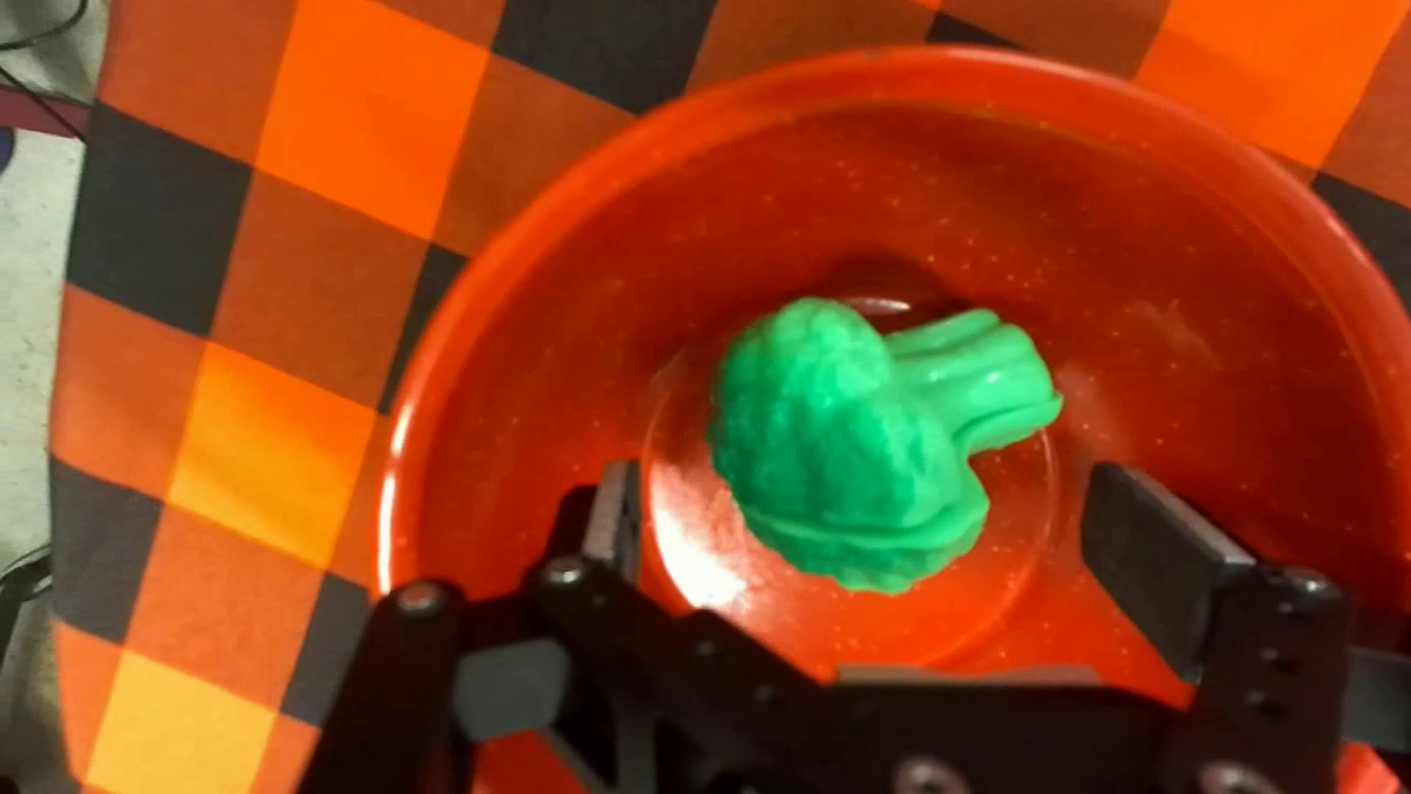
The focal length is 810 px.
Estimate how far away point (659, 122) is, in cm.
11.2
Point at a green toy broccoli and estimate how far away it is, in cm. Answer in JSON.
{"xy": [860, 411], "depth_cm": 12.4}
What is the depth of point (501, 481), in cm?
14.6
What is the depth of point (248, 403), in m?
0.18
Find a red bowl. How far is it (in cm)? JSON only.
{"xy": [918, 183], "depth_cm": 13.4}
